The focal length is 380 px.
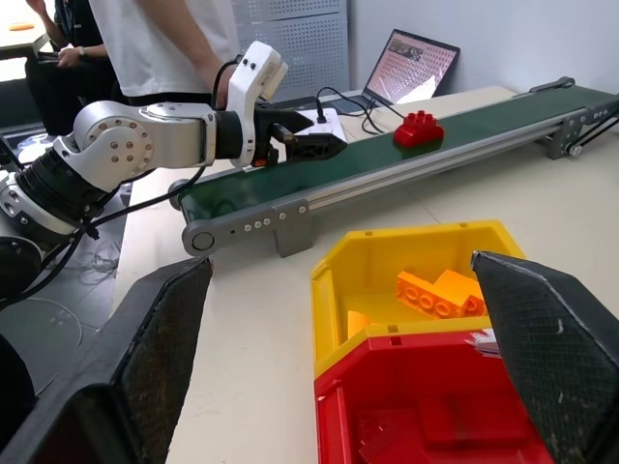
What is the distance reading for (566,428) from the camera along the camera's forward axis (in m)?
0.07

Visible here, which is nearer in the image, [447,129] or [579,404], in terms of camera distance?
[579,404]

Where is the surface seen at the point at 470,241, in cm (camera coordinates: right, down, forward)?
(15.0, 0.9, 33.9)

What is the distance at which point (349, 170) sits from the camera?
0.45 meters

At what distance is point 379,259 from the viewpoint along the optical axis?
0.35m

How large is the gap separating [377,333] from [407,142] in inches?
12.66

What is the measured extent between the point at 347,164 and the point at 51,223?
0.31 m

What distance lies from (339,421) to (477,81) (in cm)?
98.4

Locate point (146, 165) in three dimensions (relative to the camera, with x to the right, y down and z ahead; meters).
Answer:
(-0.142, -0.059, 0.342)

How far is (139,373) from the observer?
0.198 ft

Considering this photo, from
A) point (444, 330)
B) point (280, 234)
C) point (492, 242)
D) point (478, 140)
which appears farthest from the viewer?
point (478, 140)

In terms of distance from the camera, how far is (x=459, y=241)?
0.34 metres

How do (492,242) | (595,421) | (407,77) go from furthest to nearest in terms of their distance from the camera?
(407,77)
(492,242)
(595,421)

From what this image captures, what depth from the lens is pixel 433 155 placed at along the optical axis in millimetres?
471

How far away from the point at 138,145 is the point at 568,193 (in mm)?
514

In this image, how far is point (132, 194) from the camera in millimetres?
588

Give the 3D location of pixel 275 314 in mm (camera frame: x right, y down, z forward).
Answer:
(-28, 81, 371)

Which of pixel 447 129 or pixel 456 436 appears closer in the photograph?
pixel 456 436

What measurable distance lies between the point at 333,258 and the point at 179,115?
192mm

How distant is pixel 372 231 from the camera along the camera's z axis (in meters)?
0.34

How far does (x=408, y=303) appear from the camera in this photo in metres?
0.35

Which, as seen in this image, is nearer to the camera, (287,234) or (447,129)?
(287,234)

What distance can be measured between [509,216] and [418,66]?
35.13 inches
